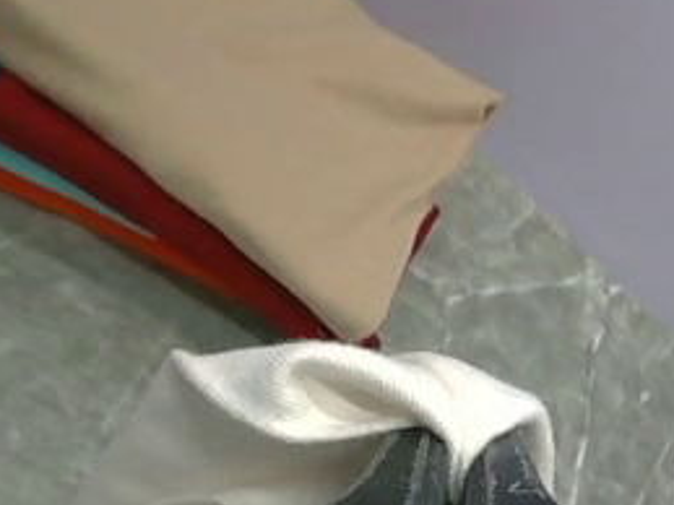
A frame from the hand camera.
Q: Am I right that the spot at column 24, row 277 is closer to the camera than the spot at column 487, row 42, or not? Yes or no?
A: yes
Q: Is the spot at column 415, row 316 further back in the scene than the spot at column 310, row 256? Yes or no?
A: yes
Q: please estimate depth for the spot at column 55, row 417
Reply in plain English.
A: Depth: 520 millimeters.
Q: If you measured straight from the spot at column 415, row 316 to the spot at column 310, row 256 with a ruler, what would you get? Reply in plain English.
A: It's about 171 millimeters.
Q: Find the depth of the spot at column 308, row 84. Reply in plain English.
A: It's about 595 millimeters away.
